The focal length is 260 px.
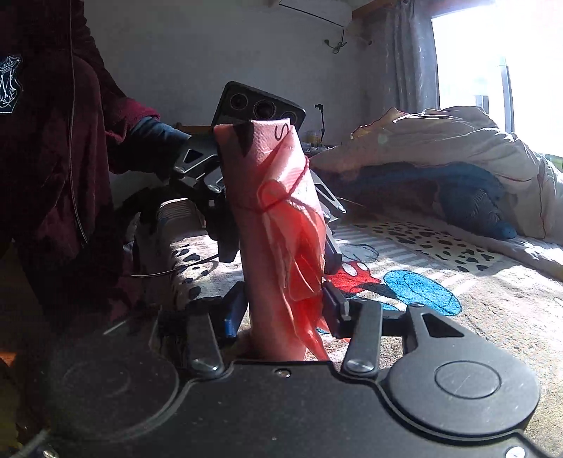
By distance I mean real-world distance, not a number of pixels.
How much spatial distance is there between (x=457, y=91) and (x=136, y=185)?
2.60 meters

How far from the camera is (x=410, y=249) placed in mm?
415

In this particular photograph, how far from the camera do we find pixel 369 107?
230.7cm

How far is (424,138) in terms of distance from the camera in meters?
0.63

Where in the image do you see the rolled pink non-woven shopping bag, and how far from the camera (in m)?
(271,225), 0.106 m

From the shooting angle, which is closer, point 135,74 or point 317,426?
point 317,426

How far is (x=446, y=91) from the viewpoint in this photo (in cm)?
162.2

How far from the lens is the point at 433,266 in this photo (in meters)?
0.34

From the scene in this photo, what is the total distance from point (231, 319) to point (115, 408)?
0.06 meters

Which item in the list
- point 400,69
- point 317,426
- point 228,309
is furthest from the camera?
point 400,69

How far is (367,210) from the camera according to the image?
65.4 centimetres

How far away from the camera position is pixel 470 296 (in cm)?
25.0

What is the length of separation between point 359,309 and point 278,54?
2.38m

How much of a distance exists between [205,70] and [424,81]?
174.3 cm

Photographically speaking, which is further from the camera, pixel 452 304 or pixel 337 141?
pixel 337 141

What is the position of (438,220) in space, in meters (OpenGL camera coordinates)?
(0.408, 0.017, -0.602)

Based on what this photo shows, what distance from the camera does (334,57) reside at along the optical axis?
215.0 cm

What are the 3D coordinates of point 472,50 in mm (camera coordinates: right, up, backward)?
(1501, 1403, -1293)
